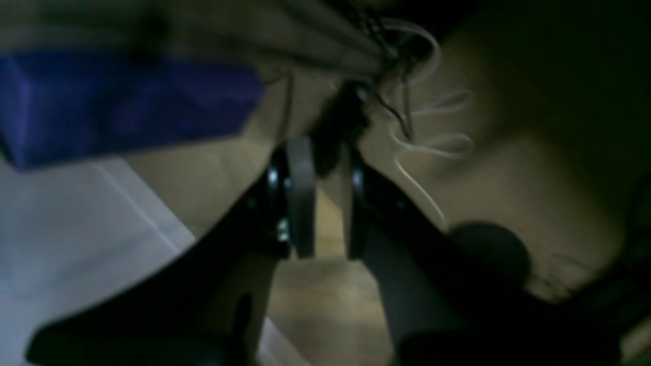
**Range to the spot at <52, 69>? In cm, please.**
8.7 cm

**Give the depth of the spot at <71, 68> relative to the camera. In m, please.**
0.091 m

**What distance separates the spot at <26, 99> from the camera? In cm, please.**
8.4 cm

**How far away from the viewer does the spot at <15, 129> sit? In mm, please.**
90 mm

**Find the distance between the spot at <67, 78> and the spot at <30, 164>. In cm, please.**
3.7 cm

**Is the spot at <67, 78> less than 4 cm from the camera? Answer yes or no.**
no

